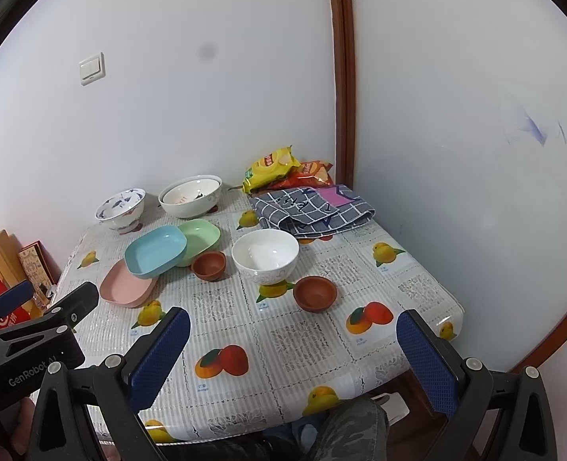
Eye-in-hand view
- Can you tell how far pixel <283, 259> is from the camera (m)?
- The depth is 0.473 m.
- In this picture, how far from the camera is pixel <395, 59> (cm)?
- It's about 48.2 cm away.
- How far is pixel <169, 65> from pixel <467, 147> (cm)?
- About 80.6 cm.
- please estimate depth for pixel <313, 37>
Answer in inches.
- Its depth is about 24.4 in.
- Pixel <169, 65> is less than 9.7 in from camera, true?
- no
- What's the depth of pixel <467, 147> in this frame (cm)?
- 37.7 cm or so.
